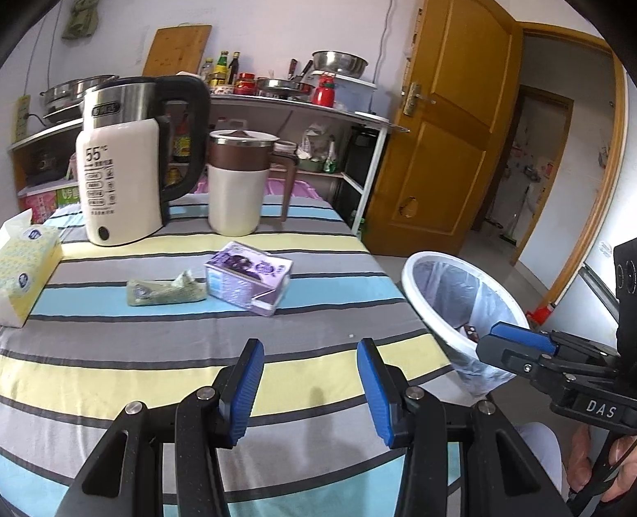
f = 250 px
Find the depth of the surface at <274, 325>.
Depth: 21.9 cm.
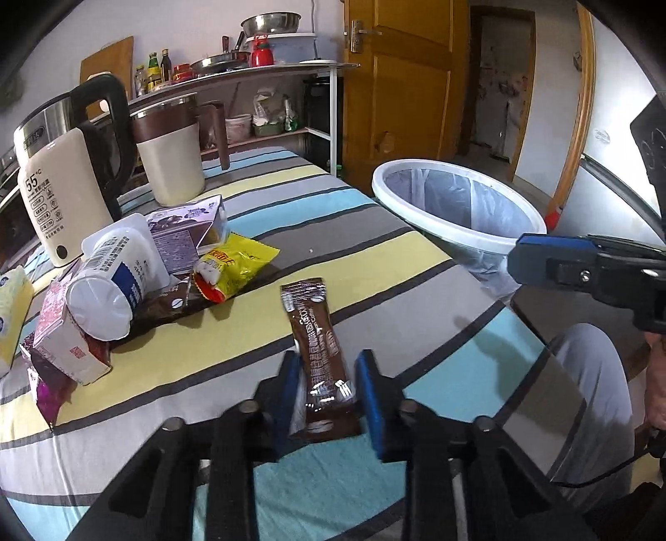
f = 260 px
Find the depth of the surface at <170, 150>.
Depth: 21.8 cm.
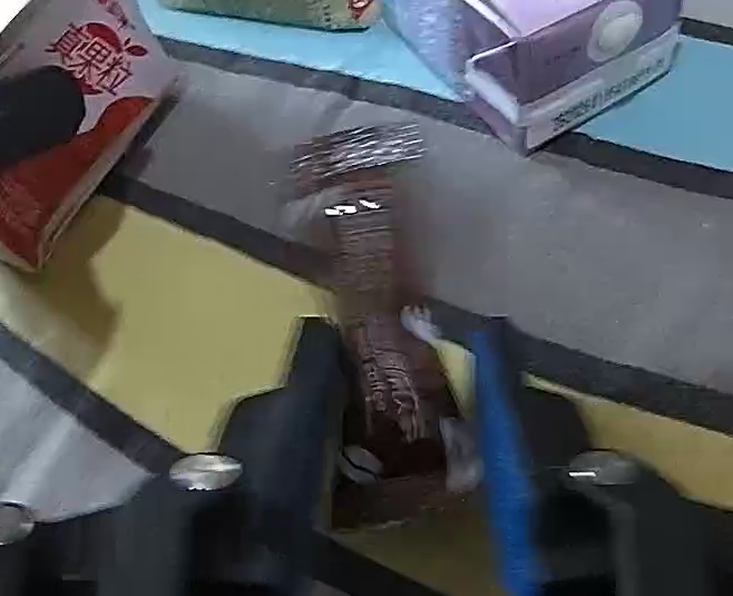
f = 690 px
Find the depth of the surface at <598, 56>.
Depth: 13.3 cm.
